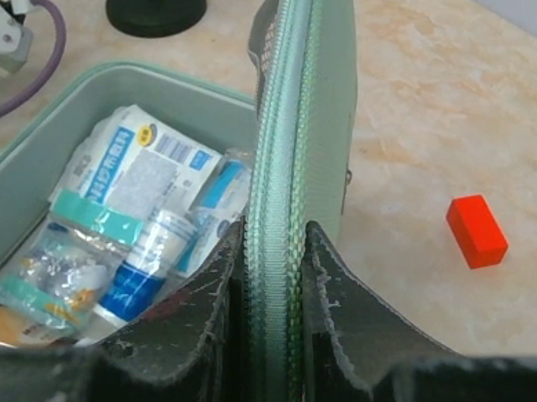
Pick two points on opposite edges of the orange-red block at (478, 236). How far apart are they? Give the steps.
Physical size ~ 5.6 cm
Endpoints: (460, 198), (493, 265)
Size in the image = sqrt((493 - 460)**2 + (265 - 198)**2) = 75 px
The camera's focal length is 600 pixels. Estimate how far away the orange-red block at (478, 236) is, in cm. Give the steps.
Distance = focal length * physical size / size in the image = 600 * 5.6 / 75 = 44.8 cm
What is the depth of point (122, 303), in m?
0.392
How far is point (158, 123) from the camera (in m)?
0.470
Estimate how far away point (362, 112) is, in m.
0.566
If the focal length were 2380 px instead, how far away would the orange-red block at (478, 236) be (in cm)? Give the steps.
Distance = focal length * physical size / size in the image = 2380 * 5.6 / 75 = 177.7 cm
